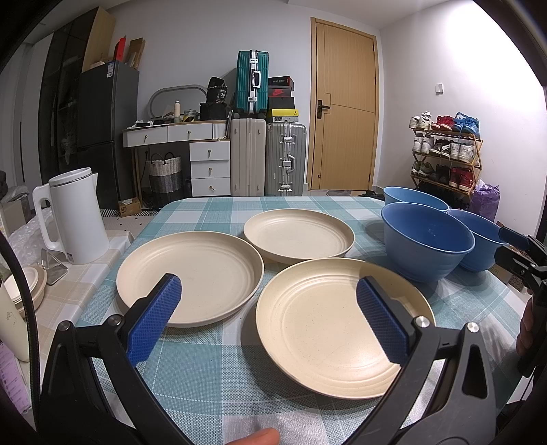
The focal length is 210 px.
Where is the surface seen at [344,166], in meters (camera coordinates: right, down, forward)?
(1.117, -0.701, 2.868)

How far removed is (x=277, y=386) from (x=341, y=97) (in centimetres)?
310.2

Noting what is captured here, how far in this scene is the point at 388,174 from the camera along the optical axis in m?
2.720

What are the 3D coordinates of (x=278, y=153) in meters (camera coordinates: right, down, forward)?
(0.113, -0.621, 2.086)

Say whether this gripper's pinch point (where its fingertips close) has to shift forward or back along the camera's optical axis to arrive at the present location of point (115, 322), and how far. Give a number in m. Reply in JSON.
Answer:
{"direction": "back", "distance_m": 0.070}

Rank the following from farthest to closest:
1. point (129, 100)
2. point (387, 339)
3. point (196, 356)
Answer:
point (129, 100) > point (196, 356) > point (387, 339)

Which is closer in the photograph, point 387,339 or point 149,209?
point 387,339

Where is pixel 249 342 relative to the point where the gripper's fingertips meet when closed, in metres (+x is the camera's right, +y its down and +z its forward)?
(-0.021, 0.115, 0.083)

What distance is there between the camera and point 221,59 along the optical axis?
196.7cm

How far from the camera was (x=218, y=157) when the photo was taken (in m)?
2.022

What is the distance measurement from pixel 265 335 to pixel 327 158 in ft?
9.456

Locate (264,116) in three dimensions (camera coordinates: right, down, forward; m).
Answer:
(-0.031, -1.024, 2.030)

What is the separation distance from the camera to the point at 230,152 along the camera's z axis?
2023mm

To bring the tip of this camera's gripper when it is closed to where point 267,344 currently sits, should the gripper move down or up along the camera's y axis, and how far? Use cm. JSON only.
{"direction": "down", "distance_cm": 9.8}

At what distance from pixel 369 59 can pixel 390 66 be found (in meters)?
0.353

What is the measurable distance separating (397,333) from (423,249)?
0.792 ft

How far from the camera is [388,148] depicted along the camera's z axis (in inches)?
104.90

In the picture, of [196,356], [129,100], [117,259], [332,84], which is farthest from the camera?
[332,84]

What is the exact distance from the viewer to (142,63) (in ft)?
5.967

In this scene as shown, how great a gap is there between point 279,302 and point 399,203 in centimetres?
32.0

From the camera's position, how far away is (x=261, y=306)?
0.231m

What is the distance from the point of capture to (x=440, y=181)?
149.7 centimetres

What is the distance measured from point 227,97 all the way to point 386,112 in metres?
2.342

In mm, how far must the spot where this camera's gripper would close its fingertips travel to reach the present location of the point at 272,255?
224

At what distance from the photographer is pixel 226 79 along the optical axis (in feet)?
6.798

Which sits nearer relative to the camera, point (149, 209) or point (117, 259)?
point (117, 259)

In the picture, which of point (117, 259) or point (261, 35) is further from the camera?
point (261, 35)
